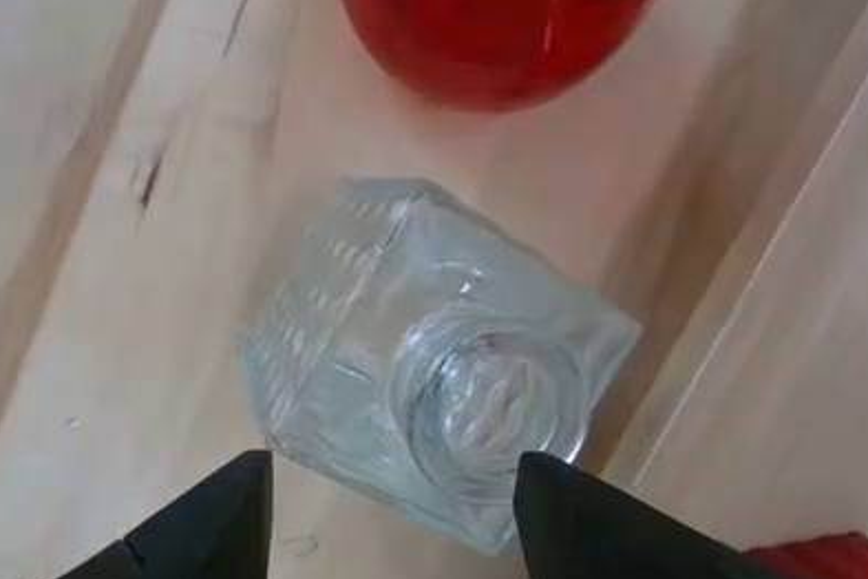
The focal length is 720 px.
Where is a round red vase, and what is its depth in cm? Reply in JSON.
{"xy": [491, 29], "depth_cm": 13.3}
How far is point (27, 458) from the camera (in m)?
0.181
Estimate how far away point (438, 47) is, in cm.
14.1
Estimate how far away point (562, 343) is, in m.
0.132
